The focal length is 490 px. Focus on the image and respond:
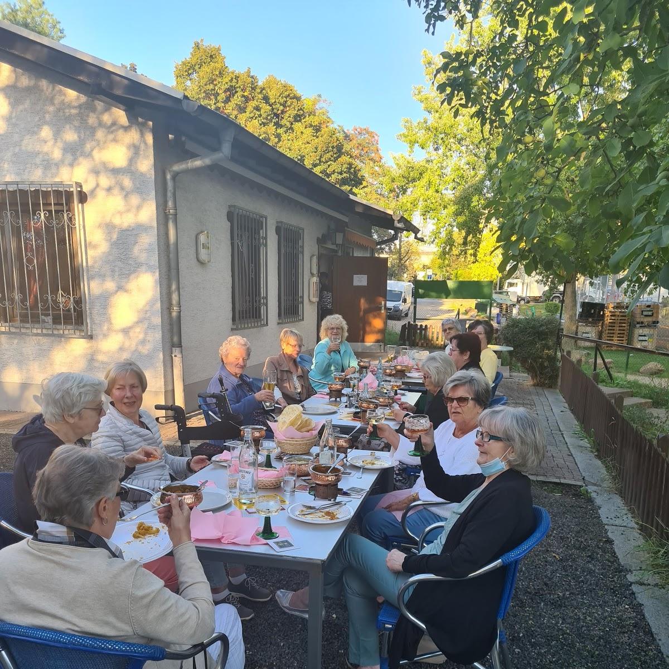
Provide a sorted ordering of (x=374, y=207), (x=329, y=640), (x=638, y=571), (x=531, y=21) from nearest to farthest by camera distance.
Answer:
(x=329, y=640) < (x=638, y=571) < (x=531, y=21) < (x=374, y=207)

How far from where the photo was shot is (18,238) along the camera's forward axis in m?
6.27

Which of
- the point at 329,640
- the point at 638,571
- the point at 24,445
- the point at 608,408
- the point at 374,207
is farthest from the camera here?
the point at 374,207

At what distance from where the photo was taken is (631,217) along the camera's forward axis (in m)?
2.38

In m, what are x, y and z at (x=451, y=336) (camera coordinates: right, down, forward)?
(1.25, 0.02, 5.25)

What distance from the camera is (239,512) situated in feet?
7.24

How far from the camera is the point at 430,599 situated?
195cm

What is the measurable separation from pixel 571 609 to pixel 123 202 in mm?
5879

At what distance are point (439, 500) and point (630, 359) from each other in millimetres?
12741

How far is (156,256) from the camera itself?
5.88 meters

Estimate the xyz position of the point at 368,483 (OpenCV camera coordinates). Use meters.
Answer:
(0.18, 0.78, 2.59)

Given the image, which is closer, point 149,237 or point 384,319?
point 149,237

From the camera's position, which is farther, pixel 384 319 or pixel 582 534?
pixel 384 319

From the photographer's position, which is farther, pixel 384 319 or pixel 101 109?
pixel 384 319

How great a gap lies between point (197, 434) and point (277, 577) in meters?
1.12

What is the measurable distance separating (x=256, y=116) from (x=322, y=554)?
24.1 m

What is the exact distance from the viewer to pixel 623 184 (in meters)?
2.53

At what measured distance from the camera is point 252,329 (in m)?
8.24

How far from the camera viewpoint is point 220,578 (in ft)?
8.80

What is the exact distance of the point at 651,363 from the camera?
11297 mm

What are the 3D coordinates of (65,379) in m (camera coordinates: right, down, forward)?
(-1.29, 0.22, 2.37)

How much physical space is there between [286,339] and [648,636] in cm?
349

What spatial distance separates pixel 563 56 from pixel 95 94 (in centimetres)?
497
